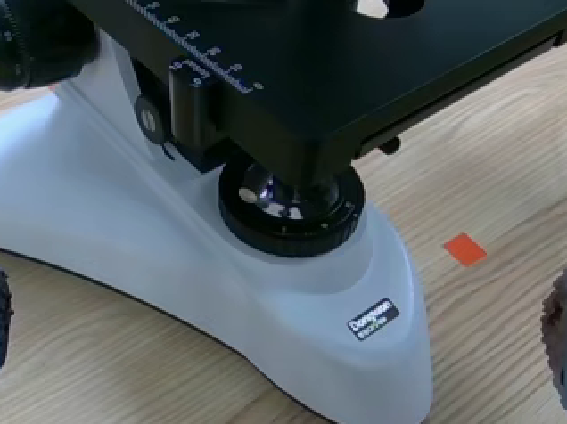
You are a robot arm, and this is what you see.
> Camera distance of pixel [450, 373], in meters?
0.36 m
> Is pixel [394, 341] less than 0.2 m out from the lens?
no
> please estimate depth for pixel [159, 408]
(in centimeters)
33 cm
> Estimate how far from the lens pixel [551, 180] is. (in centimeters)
47 cm
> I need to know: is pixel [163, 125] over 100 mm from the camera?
yes
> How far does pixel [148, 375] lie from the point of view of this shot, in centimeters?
34 cm
